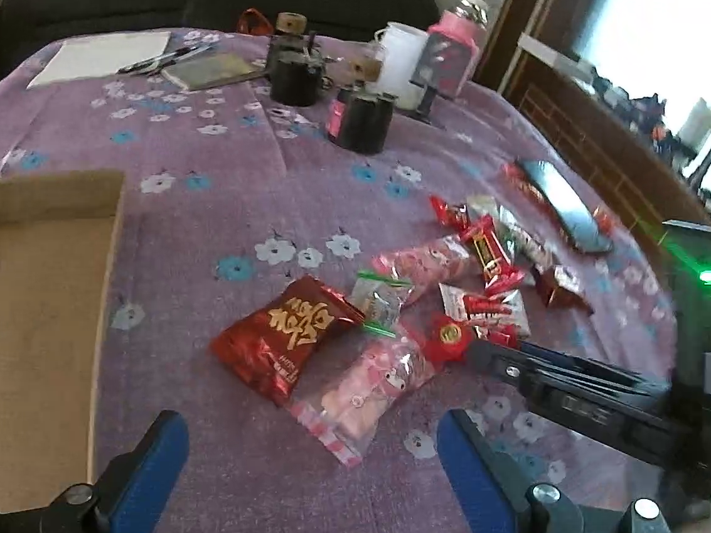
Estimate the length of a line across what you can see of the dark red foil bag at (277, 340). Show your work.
Real size ≈ 7.2 cm
Edge pixels: (240, 380), (329, 287)
Size in pixels = √((329 - 240)² + (380 - 287)²) = 129 px
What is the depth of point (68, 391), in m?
0.164
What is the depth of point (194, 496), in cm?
15.5
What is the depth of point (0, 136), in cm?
27.0
